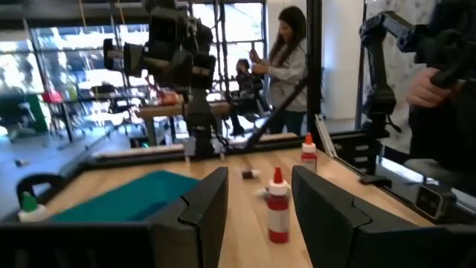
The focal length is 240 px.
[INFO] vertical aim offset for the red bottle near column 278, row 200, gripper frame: Down by 15.1 cm.
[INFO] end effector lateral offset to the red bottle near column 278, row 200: Right by 4.5 cm.
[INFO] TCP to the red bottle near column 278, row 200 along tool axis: 19.9 cm.
